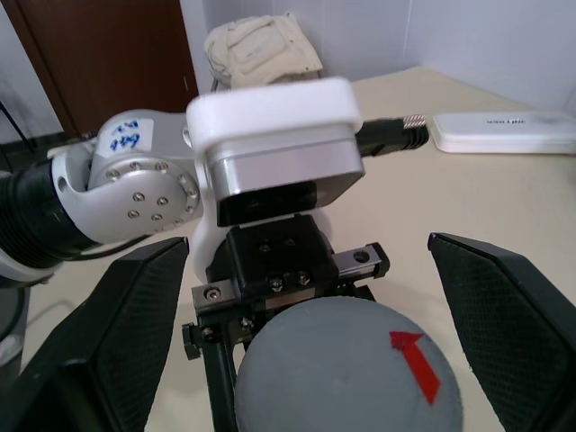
how much farther is the spot at pixel (232, 294) compared to the spot at pixel (438, 357)
Reply in plain English. Seen from the camera, the spot at pixel (232, 294) lies further off than the spot at pixel (438, 357) by about 4.6 cm.
how much farther is the spot at pixel (377, 35) compared to the spot at pixel (72, 250)
Reply in plain English. Seen from the camera, the spot at pixel (377, 35) lies further off than the spot at pixel (72, 250) by about 68.3 cm.
how much farther is the spot at pixel (238, 298) compared to the spot at pixel (524, 336)
Reply in plain English. Seen from the camera, the spot at pixel (238, 298) lies further off than the spot at pixel (524, 336) by about 5.9 cm.
From this vantage point, how far off is the spot at pixel (163, 312)? Reply in plain English. The camera sees the spot at pixel (163, 312) at a depth of 8.1 cm.
